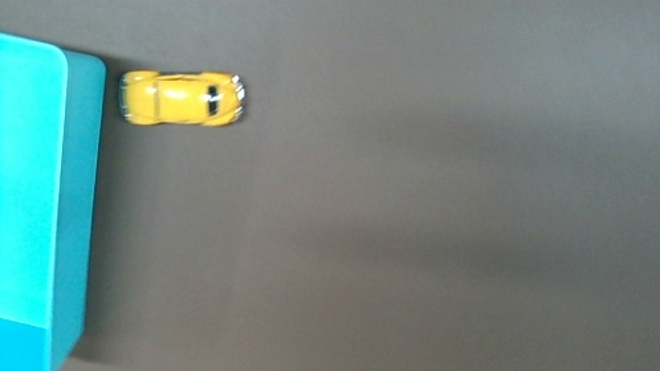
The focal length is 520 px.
Width across the yellow beetle car, please.

4.3 cm

What's the span of the yellow beetle car along its longest direction?

11.6 cm

